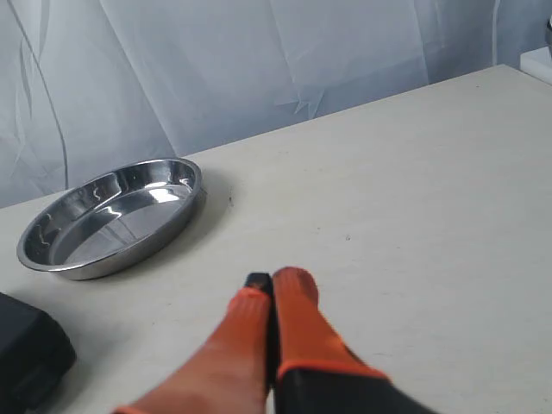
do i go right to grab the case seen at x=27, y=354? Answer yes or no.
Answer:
no
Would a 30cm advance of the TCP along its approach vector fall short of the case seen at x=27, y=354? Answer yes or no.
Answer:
no
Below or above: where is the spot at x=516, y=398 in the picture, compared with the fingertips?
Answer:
below
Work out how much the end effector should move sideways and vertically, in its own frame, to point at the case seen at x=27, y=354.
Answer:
left by 19.6cm / down by 17.1cm
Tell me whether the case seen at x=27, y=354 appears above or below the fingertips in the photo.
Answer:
below
